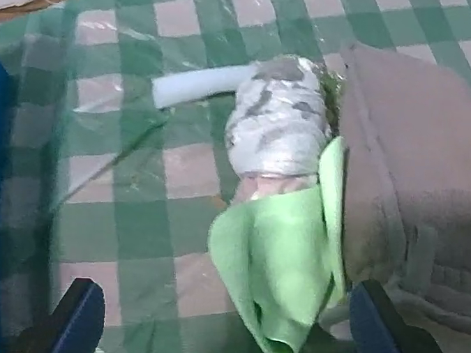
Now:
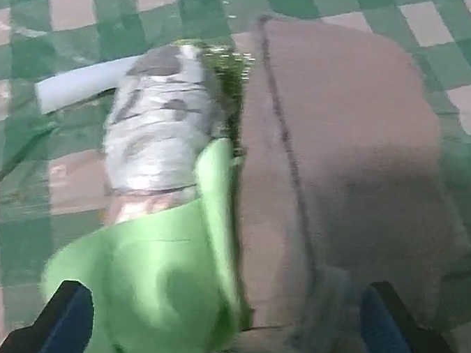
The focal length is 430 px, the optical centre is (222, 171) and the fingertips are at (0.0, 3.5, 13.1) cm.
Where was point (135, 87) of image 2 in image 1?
[264, 89]
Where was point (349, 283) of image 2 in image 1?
[431, 268]
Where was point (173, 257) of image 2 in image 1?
[300, 232]
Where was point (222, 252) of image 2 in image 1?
[335, 231]
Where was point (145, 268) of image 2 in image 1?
[278, 239]
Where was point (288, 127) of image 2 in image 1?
[380, 134]
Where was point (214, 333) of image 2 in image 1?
[325, 303]
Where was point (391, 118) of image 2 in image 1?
[463, 133]
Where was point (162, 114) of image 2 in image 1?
[292, 112]
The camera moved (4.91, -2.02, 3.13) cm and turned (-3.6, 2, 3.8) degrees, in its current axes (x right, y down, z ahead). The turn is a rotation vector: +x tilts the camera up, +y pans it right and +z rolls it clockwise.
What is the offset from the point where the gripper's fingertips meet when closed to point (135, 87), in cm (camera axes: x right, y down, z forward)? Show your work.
In image 1: (264, 89)
Lens distortion: small
Corrected for the turn = (264, 89) rotated by (3.6, -2, -3.8) degrees = (243, 59)
Shift in x = 243 − 135 = 108 px
Pixels from centre = 243 − 222 = 21 px
Depth = (focal length × move right − pixels from centre × move ahead) / shift = (430 × 4.91 − 21 × 3.13) / 108 = (2111.3 − 65.73) / 108 = 2045.57 / 108 = 18.9 cm
Right of the camera ≈ -4.0 cm
Down from the camera ≈ -3.8 cm
Offset = (right, down, depth) − fingertips = (-4.0, -3.8, 18.9) − (0.0, 3.5, 13.1) = (-4.0, -7.3, 5.8) cm
Is that point where the fingertips would close? no
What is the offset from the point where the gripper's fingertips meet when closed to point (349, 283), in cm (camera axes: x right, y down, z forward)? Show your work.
In image 1: (431, 268)
Lens distortion: too large to triangulate
Estimated depth ≈ 15.6 cm
Right of the camera ≈ 4.8 cm
Down from the camera ≈ 4.3 cm
Offset = (right, down, depth) − fingertips = (4.8, 4.3, 15.6) − (0.0, 3.5, 13.1) = (4.8, 0.8, 2.5) cm
Is that point where the fingertips would close? no
